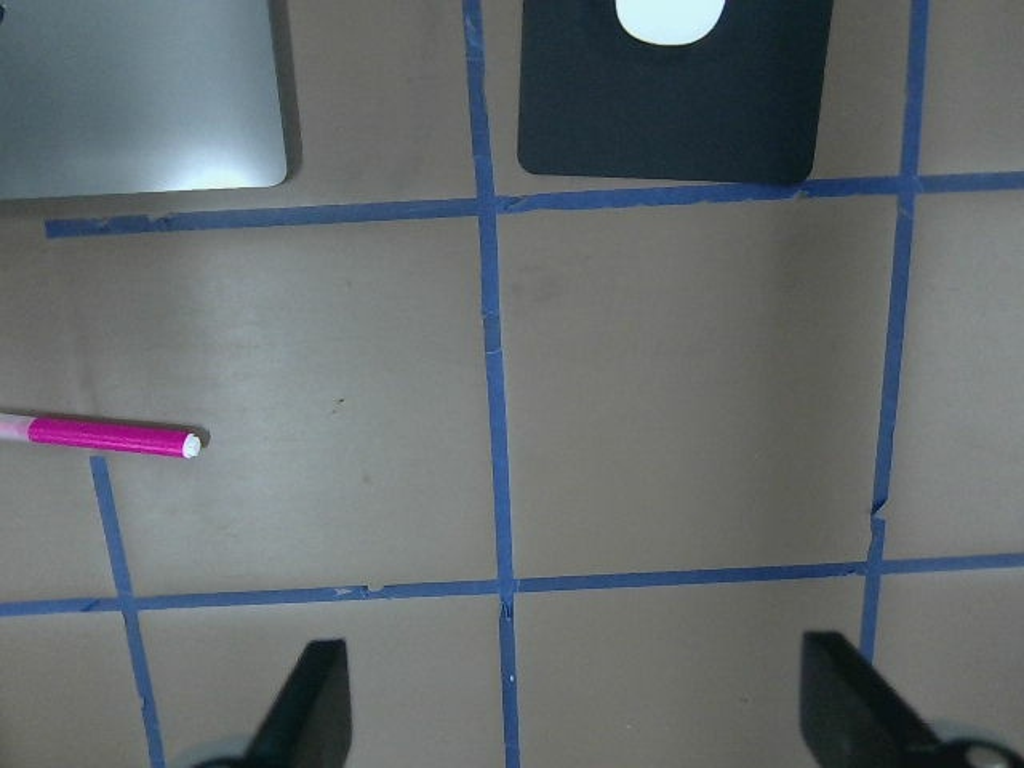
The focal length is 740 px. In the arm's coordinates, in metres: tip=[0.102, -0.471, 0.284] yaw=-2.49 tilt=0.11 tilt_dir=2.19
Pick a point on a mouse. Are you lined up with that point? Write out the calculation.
Mouse: at (660, 23)
Spot straight below the gripper: (537, 383)
Gap right in the image ≈ 0.066 m
Gap up in the image ≈ 0.196 m
Image right, in the arm's axes = (cos(yaw), sin(yaw)) = (cos(-2.49), sin(-2.49)) = (-0.795, -0.606)
Image up, in the arm's axes = (-sin(yaw), cos(yaw)) = (0.606, -0.795)
Move = gap right × image right + gap up × image up = 0.066 × (-0.795, -0.606) + 0.196 × (0.606, -0.795) = (0.066, -0.196) m
Goal = tip + move = (0.102, -0.471) + (0.066, -0.196) = (0.168, -0.667) m
Distance to move = √(0.066² + (-0.196)²) = 0.207 m
Lined up (within 0.02 m)? 0.207 ≥ 0.02, so no
